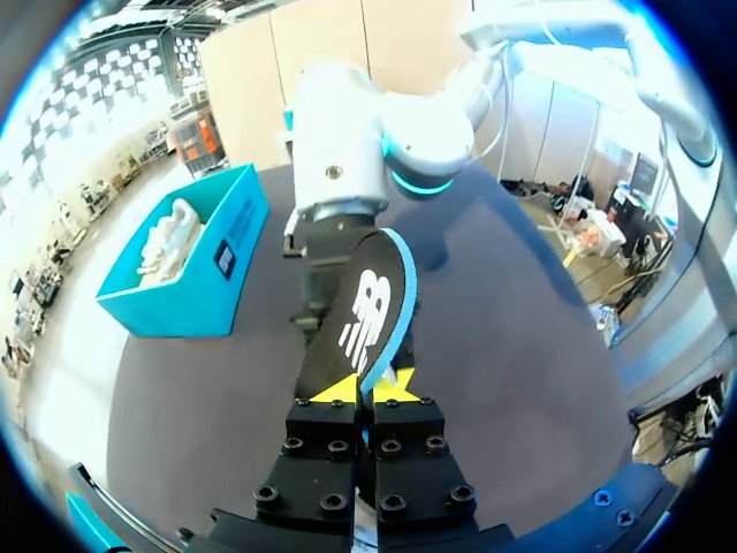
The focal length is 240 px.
**How far away from the viewer does the spot at (508, 274) sit? Answer in a sentence.**
From where the picture was taken, the spot at (508, 274) is about 38.1 centimetres away.

**How far away from the viewer does the spot at (263, 339) sit? Answer in a sentence.**
From where the picture was taken, the spot at (263, 339) is about 34.2 centimetres away.

**How far away from the viewer does the spot at (540, 356) sit? Answer in a sentence.**
From where the picture was taken, the spot at (540, 356) is about 28.1 centimetres away.

